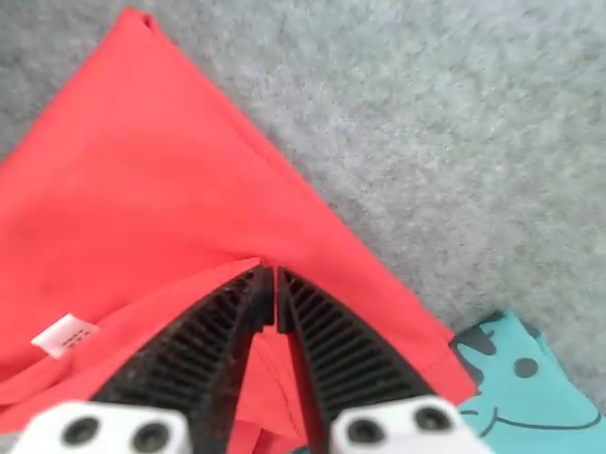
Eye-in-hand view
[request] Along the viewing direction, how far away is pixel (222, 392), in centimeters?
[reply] 9.1 centimeters
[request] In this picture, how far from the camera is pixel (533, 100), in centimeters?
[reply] 15.7 centimeters
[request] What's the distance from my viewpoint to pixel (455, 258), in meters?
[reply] 0.178 meters
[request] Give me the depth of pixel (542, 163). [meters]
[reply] 0.165 meters
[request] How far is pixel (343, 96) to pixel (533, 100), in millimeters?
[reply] 70 millimeters
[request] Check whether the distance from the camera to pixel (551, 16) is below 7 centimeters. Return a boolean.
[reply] False
